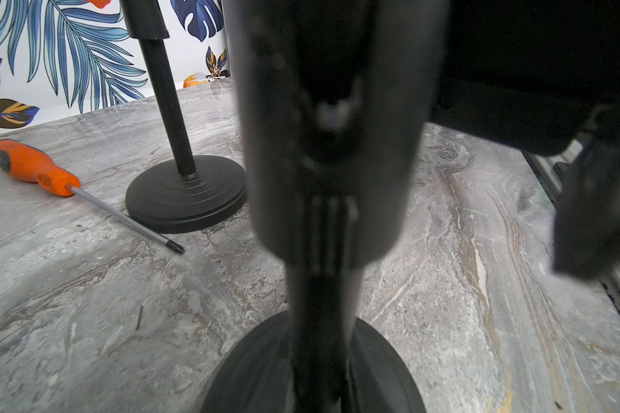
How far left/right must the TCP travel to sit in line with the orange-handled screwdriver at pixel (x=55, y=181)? For the orange-handled screwdriver at pixel (x=55, y=181): 24.6 centimeters left.
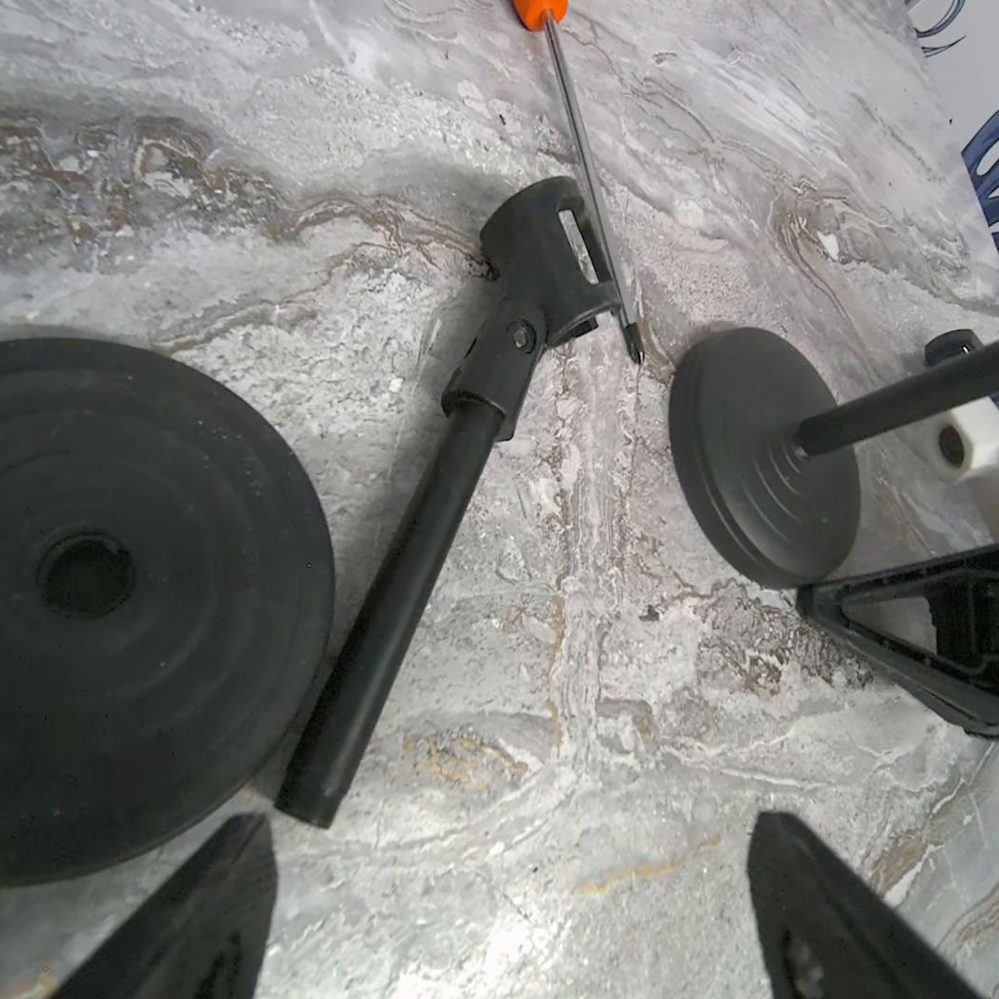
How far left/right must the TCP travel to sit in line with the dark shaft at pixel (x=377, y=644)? For the dark shaft at pixel (x=377, y=644): 3.6 centimeters left.
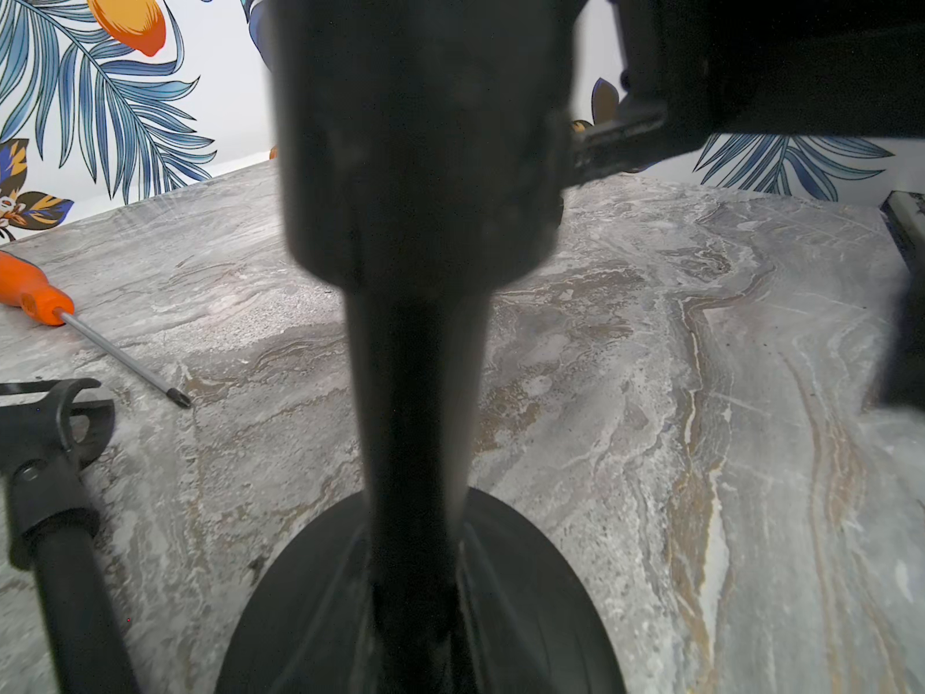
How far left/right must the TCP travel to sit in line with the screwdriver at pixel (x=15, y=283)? For the screwdriver at pixel (x=15, y=283): 27.7 centimeters left.
